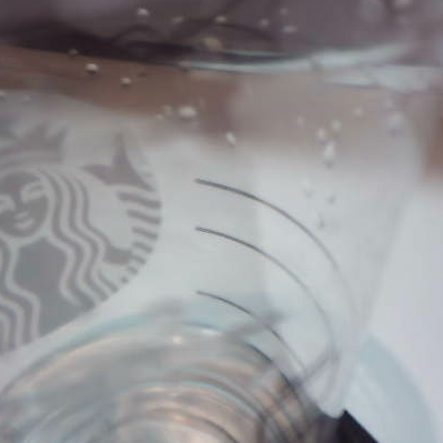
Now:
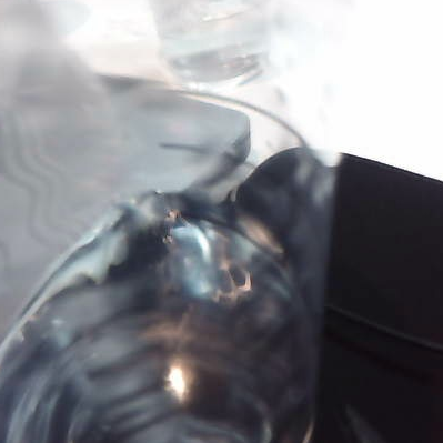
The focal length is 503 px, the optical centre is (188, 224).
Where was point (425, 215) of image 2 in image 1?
out of view
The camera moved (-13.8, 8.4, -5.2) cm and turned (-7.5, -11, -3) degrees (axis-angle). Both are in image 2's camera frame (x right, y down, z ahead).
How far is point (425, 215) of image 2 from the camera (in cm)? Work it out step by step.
Match in image 1: out of view, so can't triangulate
Estimated depth ≈ 18.1 cm
